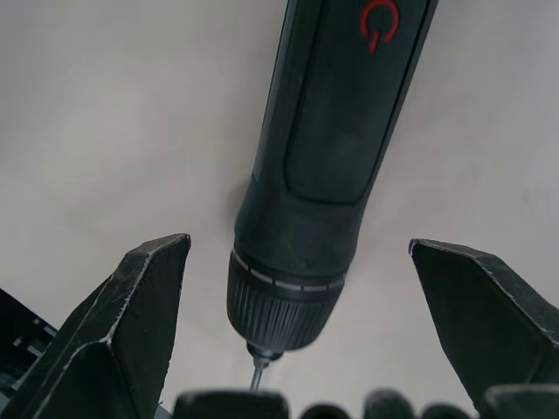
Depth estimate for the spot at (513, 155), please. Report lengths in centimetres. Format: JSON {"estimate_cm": 11.2}
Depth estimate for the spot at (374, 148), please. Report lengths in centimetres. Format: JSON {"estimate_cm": 8.9}
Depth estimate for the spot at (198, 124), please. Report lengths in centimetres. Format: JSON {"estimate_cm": 11.4}
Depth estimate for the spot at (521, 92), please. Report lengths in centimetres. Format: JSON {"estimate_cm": 10.3}
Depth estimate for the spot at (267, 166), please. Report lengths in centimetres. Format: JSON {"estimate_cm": 9.1}
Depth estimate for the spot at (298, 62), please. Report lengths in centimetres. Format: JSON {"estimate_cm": 7.8}
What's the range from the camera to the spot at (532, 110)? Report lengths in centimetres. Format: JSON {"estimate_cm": 10.6}
